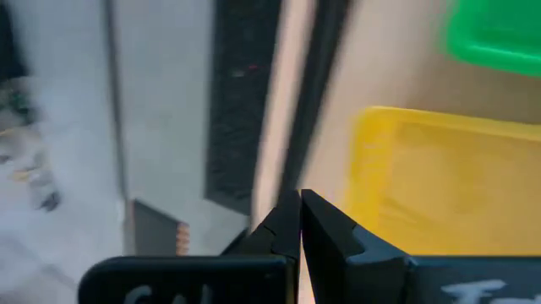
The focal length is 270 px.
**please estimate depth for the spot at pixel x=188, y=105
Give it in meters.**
1.362 m

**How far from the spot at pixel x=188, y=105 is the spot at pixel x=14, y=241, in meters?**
3.157 m

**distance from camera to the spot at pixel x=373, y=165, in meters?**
0.168 m

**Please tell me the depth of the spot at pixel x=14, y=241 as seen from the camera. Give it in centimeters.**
298.8 cm

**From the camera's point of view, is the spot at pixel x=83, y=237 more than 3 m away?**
no

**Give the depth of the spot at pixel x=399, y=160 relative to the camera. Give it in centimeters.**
16.3 cm

